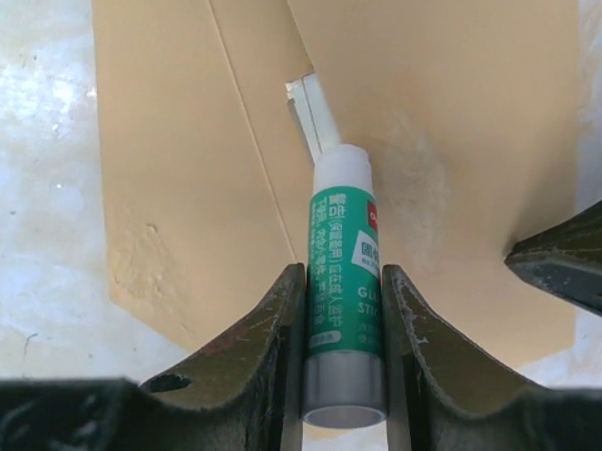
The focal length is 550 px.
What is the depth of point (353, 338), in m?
0.118
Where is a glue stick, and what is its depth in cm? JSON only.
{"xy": [344, 338], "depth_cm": 11.8}
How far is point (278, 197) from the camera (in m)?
0.178
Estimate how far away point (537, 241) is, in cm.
20.2
